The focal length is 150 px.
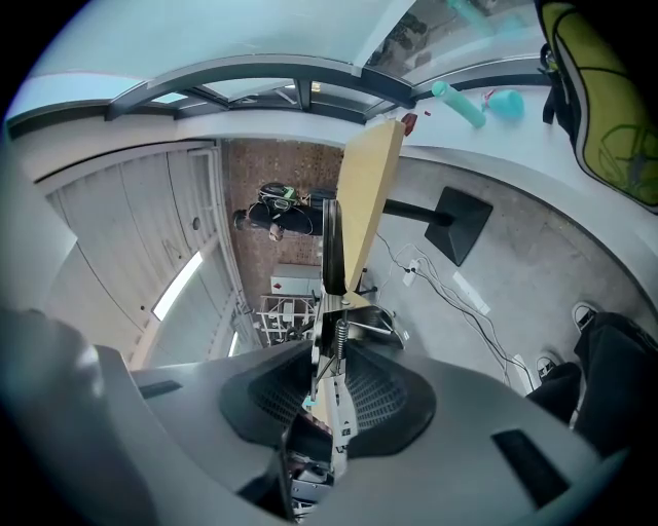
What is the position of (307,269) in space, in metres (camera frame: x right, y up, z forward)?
(-0.537, -0.168, 3.716)

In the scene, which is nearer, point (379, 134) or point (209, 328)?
point (379, 134)

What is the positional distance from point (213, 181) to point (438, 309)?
3.45 m

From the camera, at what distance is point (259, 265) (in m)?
3.72

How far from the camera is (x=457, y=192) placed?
808 mm

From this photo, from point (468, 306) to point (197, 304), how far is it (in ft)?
12.79

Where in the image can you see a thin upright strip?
(333, 247)

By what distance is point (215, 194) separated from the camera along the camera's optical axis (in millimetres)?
2272

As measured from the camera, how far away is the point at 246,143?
2177 mm

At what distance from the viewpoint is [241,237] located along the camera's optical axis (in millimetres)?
3241

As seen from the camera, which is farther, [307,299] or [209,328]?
[307,299]

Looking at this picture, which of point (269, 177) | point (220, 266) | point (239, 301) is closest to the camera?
point (269, 177)

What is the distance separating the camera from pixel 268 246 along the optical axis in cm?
346.6

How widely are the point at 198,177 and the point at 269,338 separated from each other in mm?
4822

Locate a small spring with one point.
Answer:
(340, 339)

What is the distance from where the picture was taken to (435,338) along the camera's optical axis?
933 mm

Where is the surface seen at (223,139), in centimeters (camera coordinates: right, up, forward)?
(-191.8, 222.8, 202.8)

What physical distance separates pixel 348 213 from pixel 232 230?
130.65 inches

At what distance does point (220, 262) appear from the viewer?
11.001 feet
